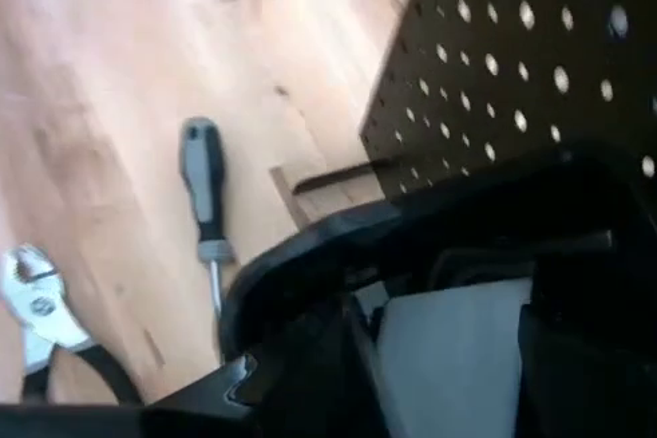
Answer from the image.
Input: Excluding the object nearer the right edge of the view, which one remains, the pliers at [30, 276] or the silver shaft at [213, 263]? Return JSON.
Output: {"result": "the pliers"}
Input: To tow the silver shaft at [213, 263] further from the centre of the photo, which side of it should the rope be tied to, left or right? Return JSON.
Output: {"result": "left"}
